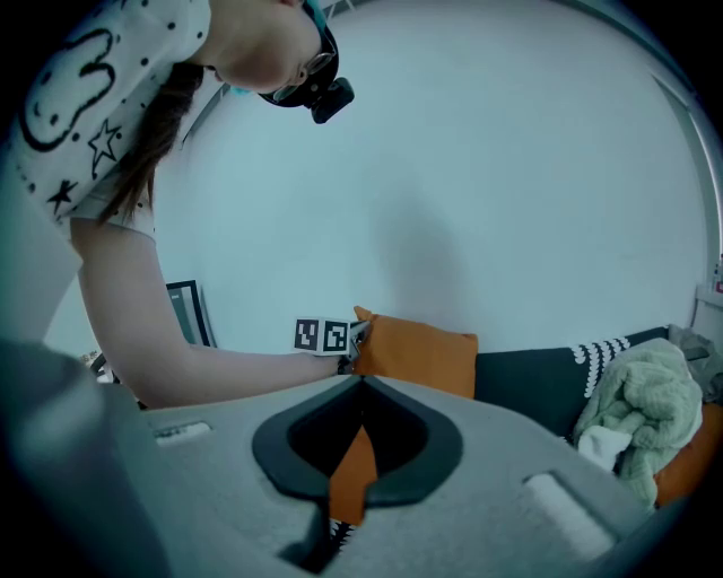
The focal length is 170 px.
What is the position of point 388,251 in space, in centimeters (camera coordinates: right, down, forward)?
(7.7, -12.1, 50.7)

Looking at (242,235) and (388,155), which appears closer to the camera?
(388,155)

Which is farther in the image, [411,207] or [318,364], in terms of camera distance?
[411,207]

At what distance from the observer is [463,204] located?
401 millimetres

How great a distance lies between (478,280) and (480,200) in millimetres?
223

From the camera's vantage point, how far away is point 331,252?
1.894 ft

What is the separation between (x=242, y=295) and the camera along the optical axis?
2.709 feet

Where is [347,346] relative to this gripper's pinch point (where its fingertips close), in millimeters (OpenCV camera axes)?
(-21, 48, 198)

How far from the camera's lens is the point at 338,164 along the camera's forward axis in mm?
508

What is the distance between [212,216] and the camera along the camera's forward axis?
850 millimetres

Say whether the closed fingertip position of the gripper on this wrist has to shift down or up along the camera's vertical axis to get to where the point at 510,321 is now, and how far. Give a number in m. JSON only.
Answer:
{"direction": "down", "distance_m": 0.035}

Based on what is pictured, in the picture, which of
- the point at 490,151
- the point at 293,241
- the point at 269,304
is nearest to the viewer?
the point at 490,151

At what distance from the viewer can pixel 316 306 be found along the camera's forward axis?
64.4 centimetres

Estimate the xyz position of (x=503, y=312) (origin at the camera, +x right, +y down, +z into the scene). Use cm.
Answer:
(40.4, 6.1, 40.9)

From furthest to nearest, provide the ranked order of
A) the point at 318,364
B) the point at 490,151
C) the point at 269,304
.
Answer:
the point at 269,304 > the point at 490,151 > the point at 318,364

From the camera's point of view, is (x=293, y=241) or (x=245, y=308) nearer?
(x=293, y=241)

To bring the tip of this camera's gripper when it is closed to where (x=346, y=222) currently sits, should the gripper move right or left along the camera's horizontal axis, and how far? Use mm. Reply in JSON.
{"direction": "left", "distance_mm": 46}

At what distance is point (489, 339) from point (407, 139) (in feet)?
2.16

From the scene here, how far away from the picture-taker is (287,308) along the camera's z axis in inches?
27.83

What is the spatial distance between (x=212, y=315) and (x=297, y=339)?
1.25m

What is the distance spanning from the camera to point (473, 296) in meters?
0.44

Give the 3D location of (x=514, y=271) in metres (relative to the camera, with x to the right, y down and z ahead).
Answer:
(0.420, -0.054, 0.380)

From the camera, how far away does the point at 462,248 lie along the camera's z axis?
42.6 centimetres

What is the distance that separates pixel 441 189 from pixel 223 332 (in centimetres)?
147.8

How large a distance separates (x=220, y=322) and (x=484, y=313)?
1.47 meters

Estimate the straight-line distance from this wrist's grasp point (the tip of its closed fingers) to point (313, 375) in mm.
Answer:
188

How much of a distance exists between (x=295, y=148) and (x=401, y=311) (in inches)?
29.95
